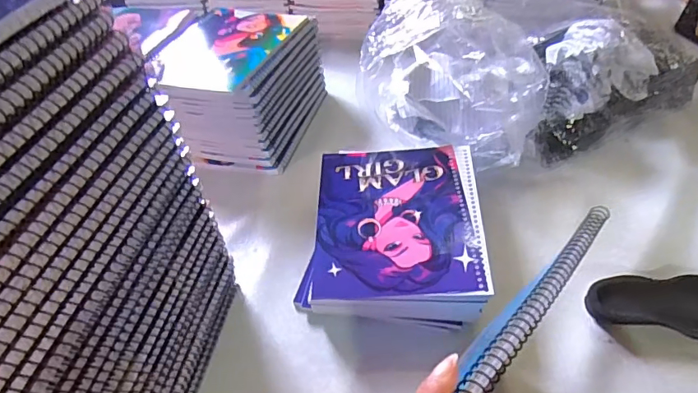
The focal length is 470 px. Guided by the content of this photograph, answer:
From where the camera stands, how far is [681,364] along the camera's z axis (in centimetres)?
36.7

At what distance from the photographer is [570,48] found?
0.567 meters

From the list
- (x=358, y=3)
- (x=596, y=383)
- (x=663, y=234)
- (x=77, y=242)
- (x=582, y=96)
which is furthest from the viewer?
(x=358, y=3)

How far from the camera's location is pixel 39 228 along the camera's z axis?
217mm

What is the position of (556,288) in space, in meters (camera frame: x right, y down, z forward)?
(0.111, 0.049, 0.250)

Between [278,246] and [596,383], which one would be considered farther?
[278,246]

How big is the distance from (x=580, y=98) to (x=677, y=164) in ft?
0.426

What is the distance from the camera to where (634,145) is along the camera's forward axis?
1.823 ft

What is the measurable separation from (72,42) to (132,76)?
4.3 cm

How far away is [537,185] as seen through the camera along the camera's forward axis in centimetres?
52.8

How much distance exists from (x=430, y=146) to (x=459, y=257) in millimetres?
179

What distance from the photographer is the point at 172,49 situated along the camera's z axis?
25.95 inches

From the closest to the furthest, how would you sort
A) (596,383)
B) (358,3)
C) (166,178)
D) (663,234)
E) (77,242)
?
(77,242)
(166,178)
(596,383)
(663,234)
(358,3)

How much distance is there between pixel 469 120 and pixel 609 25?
0.200 m

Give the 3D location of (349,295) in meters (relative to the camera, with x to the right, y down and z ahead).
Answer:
(0.000, 0.083, 0.396)

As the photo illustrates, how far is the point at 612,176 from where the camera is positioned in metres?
0.524

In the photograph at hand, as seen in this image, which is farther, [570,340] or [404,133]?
[404,133]

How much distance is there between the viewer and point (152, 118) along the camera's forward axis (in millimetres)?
296

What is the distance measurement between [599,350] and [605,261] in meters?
0.099

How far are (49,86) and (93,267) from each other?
94 mm

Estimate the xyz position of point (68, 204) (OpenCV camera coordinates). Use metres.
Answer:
(-0.135, 0.004, 0.233)

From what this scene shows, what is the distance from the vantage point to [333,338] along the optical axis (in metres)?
0.422
